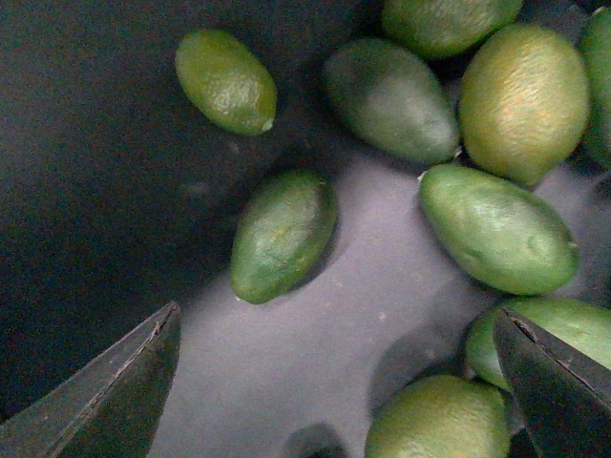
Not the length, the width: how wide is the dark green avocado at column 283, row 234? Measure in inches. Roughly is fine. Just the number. 2
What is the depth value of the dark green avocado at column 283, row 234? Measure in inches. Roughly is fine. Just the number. 9
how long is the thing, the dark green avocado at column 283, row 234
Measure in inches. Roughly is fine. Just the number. 4
